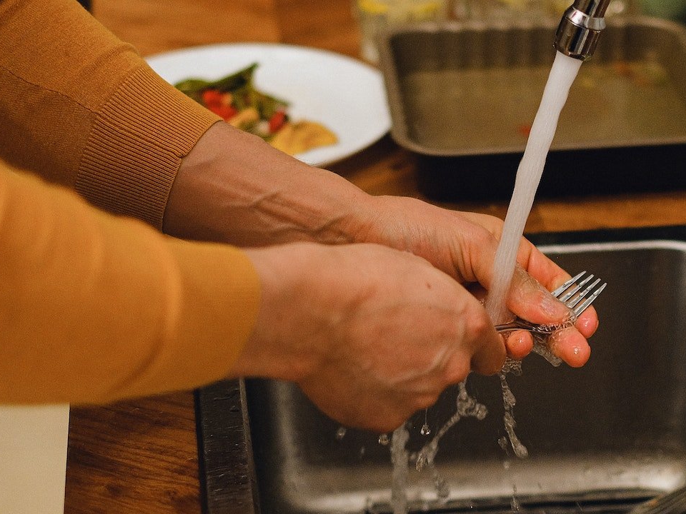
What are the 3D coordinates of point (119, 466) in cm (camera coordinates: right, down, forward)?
(-16, 15, 82)

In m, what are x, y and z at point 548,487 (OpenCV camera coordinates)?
(0.20, 0.22, 1.06)

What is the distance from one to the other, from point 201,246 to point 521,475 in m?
0.60

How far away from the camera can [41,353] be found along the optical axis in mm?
504

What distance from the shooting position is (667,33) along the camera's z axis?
4.49ft

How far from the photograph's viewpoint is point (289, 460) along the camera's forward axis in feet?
3.41

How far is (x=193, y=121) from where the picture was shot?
2.85ft

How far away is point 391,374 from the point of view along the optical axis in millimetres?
687

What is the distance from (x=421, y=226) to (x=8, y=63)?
332 millimetres

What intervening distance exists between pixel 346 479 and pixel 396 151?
0.43 meters

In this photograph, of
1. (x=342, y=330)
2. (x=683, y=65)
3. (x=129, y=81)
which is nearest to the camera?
(x=342, y=330)

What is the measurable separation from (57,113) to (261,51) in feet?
2.50

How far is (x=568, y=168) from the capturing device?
114cm

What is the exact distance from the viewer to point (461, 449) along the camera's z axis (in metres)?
1.08

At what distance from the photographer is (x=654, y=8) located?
4.70ft

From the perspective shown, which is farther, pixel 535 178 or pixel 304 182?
pixel 304 182

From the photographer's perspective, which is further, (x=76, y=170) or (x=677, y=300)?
(x=677, y=300)

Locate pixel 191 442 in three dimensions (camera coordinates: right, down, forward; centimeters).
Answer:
(-11, 14, 85)

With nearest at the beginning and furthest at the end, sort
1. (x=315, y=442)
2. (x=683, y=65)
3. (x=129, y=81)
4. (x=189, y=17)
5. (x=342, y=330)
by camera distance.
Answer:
1. (x=342, y=330)
2. (x=129, y=81)
3. (x=315, y=442)
4. (x=683, y=65)
5. (x=189, y=17)

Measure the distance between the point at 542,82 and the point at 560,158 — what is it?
0.98 ft

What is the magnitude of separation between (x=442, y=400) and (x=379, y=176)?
1.03 ft

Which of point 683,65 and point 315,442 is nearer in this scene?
point 315,442

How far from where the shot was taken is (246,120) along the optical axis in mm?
1385
